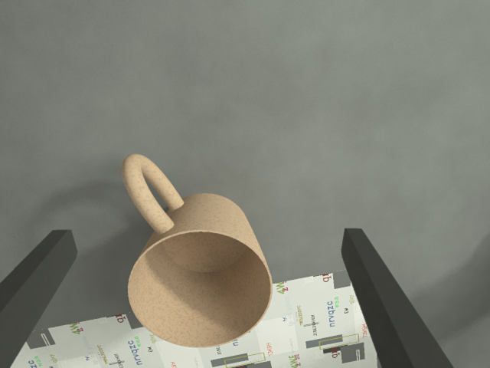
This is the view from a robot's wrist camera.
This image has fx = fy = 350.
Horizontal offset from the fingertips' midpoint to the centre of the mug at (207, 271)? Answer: 3 inches.
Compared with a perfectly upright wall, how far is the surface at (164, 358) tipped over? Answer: 90°.
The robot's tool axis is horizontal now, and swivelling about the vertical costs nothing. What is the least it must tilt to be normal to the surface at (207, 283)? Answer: 7°.
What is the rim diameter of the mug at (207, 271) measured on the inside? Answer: 3 inches.
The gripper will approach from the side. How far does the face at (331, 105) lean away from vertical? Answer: 90°.
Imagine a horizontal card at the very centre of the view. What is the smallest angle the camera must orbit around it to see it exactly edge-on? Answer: 68°.
